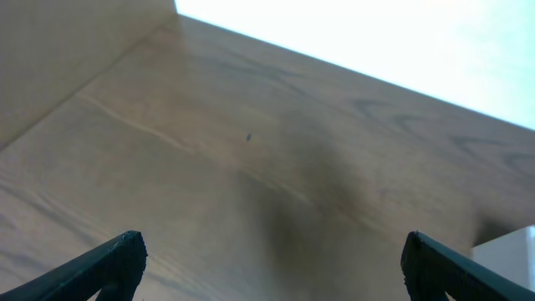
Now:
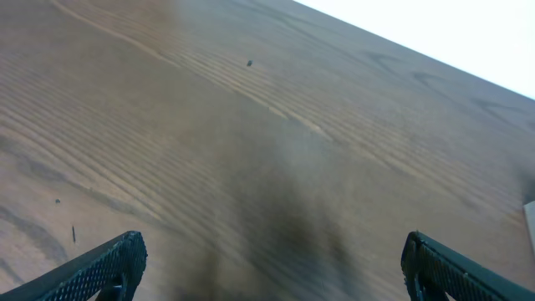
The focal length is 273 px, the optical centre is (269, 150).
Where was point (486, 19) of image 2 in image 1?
[461, 62]
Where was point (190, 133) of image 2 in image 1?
[207, 216]
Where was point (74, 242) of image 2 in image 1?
out of view
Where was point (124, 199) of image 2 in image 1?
[169, 277]
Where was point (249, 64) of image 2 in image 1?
[248, 139]
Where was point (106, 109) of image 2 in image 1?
[148, 204]
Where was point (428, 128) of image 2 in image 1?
[400, 179]
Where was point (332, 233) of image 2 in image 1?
[309, 289]
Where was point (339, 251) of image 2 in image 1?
out of view
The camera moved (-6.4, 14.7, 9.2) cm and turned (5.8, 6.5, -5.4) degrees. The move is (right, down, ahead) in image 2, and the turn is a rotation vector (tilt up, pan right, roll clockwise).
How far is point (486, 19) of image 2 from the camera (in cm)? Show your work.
Same point in image 1: (461, 62)
Lens distortion: small
Corrected for the turn = (461, 62) rotated by (-5.8, -6.5, 5.4) degrees = (420, 112)
Disparity in y = 112 - 19 = 93 px
Pixels from centre = 112 - 150 = -38 px
Depth = (focal length * move down - pixels from centre * move ahead) / disparity = (273 * 14.7 - (-38) * 9.2) / 93 = (4013.1 - (-349.6)) / 93 = 4362.7 / 93 = 46.9 cm
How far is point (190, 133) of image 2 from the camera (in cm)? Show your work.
Same point in image 1: (207, 216)
Lens distortion: small
Corrected for the turn = (207, 216) rotated by (-5.8, -6.5, 5.4) degrees = (163, 241)
Disparity in y = 241 - 133 = 108 px
Pixels from centre = 241 - 150 = 91 px
Depth = (focal length * move down - pixels from centre * move ahead) / disparity = (273 * 14.7 - 91 * 9.2) / 108 = (4013.1 - 837.2) / 108 = 3175.9 / 108 = 29.4 cm
